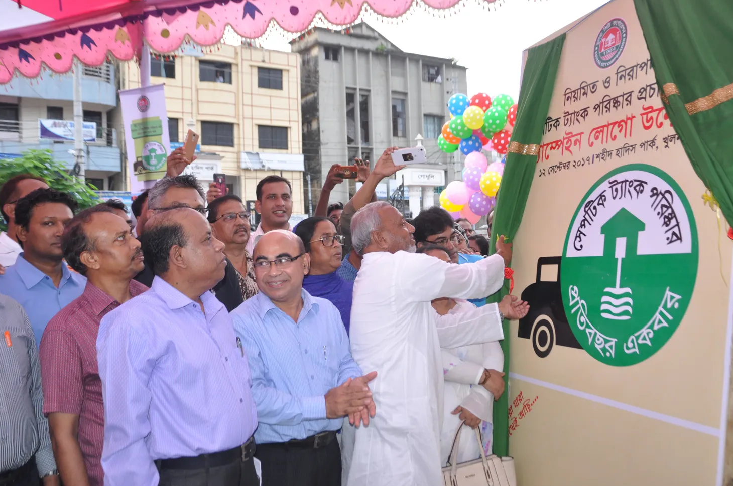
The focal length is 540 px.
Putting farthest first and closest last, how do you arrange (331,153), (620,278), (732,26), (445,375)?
(331,153), (445,375), (620,278), (732,26)

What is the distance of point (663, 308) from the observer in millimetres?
2193

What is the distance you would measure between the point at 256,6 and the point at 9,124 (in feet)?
56.1

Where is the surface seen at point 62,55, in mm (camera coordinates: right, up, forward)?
(-2512, 1548, 4511)

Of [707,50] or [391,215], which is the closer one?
[707,50]

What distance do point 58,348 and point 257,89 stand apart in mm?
19497

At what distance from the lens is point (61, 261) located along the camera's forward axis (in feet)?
9.04

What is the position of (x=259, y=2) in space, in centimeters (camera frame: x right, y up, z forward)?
(-73, 164, 370)

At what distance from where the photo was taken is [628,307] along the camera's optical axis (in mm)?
2344

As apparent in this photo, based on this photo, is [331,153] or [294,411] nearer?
[294,411]

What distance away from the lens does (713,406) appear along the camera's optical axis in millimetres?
1991

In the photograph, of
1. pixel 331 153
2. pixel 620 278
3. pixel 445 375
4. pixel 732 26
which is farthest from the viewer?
pixel 331 153

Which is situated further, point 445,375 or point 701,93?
point 445,375

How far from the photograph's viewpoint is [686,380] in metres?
2.10

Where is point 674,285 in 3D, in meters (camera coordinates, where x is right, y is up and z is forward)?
(1.24, -0.17, 2.16)

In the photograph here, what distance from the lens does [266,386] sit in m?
2.14

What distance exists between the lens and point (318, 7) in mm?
3603

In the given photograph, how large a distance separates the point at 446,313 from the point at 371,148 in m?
21.2

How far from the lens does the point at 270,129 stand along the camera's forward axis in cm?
2066

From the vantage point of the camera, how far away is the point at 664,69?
7.02ft

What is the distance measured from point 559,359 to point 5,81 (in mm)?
5097

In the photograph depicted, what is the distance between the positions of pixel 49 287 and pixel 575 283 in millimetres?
2577

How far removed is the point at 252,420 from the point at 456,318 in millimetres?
1274
